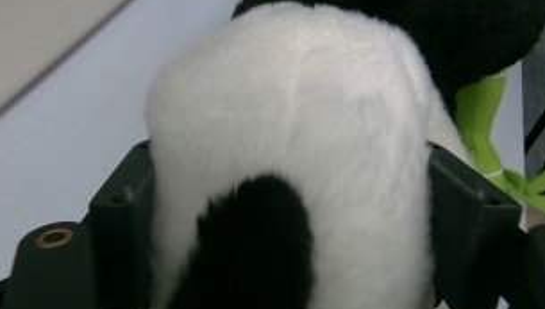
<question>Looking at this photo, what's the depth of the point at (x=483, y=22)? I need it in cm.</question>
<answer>The camera is 12.2 cm from the point at (x=483, y=22).</answer>
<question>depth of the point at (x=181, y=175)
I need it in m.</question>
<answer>The depth is 0.084 m.</answer>
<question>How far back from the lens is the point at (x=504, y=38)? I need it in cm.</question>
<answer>Maybe 12.3 cm.</answer>
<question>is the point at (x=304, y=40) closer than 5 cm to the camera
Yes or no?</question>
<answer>no</answer>
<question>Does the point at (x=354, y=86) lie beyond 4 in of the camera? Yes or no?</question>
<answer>no</answer>
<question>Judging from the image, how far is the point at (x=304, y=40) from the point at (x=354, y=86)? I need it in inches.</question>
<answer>Close to 0.6 in.</answer>
